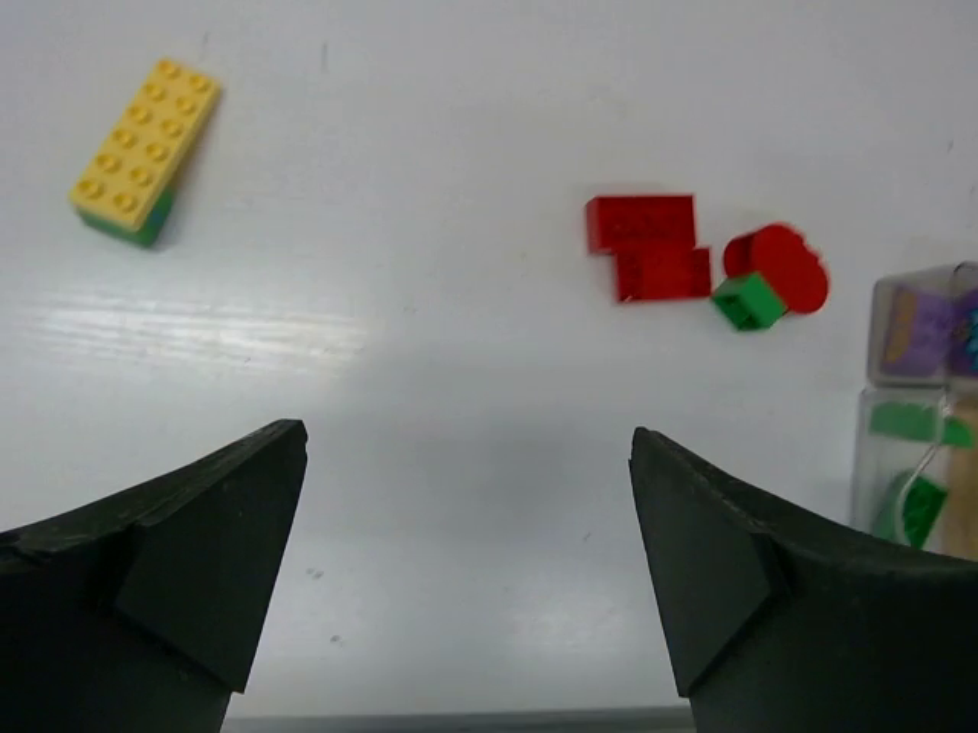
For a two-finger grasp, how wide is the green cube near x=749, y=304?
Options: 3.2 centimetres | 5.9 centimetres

3.2 centimetres

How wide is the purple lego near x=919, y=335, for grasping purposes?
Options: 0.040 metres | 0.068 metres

0.040 metres

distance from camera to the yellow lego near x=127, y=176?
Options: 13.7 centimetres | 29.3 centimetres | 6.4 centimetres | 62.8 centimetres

29.3 centimetres

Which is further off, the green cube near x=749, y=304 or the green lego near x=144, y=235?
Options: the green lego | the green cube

the green cube

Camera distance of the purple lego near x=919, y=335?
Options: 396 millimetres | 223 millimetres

396 millimetres

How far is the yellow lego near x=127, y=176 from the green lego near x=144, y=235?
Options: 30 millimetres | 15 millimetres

30 millimetres

